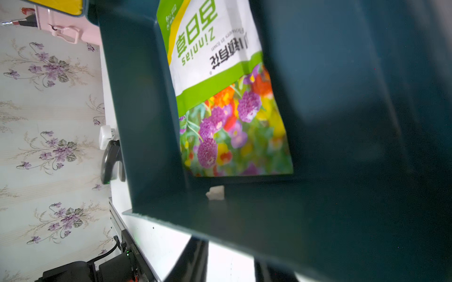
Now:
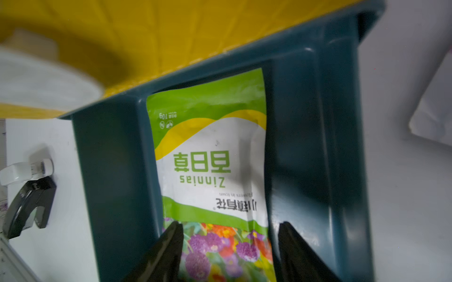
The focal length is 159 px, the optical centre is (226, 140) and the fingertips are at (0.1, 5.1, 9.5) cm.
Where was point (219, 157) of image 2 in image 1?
[206, 8]
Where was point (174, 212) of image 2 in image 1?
[184, 104]
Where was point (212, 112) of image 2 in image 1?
out of view
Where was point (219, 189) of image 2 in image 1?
[210, 44]
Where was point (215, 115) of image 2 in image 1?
out of view
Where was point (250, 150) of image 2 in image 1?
out of view
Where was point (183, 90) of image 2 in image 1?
out of view
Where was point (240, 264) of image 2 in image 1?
[244, 130]
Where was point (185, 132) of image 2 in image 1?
[181, 13]
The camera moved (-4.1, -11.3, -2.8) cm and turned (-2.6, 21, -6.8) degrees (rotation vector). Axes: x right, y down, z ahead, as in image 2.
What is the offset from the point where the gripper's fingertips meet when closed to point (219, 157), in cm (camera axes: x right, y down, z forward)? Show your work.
Match in image 1: (206, 8)
Lens distortion: small
With the camera's turn undone = (206, 8) rotated by (2.6, -21, 6.8) degrees = (159, -25)
Parallax in y = -25 - 157 = -182 px
Pixels from centre = -25 - 140 = -165 px
Depth = (focal length · move down - pixels from centre · move ahead) / parallax = (159 · (-11.3) - (-165) · (-2.8)) / (-182) = (-1796.7 - 462) / (-182) = -2258.7 / (-182) = 12.4 cm
Right of the camera = (x - centre x) · depth / focal length = (219 - 226) · 12.4 / 159 = -0.5 cm
Down from the camera = (y - centre y) · depth / focal length = (157 - 140) · 12.4 / 159 = 1.3 cm
From the fingertips = (right, down, depth) - fingertips = (-0.5, 1.3, 12.4) - (0.1, 5.1, 9.5) = (-0.6, -3.8, 2.9) cm
Would closing now pinch that exact spot? no
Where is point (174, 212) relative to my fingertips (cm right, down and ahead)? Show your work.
Match in image 1: (184, 104)
Lens distortion: small
With the camera's turn undone = (184, 104) rotated by (2.6, -21, 6.8) degrees = (117, 79)
Parallax in y = 79 - 212 = -133 px
Pixels from centre = 79 - 140 = -61 px
Depth = (focal length · move down - pixels from centre · move ahead) / parallax = (159 · (-11.3) - (-61) · (-2.8)) / (-133) = (-1796.7 - 170.8) / (-133) = -1967.5 / (-133) = 14.8 cm
Right of the camera ≈ -4.9 cm
Down from the camera ≈ 6.3 cm
From the fingertips = (right, down, depth) - fingertips = (-4.9, 6.3, 14.8) - (0.1, 5.1, 9.5) = (-5.0, 1.2, 5.3) cm
Would closing now pinch that exact spot? no
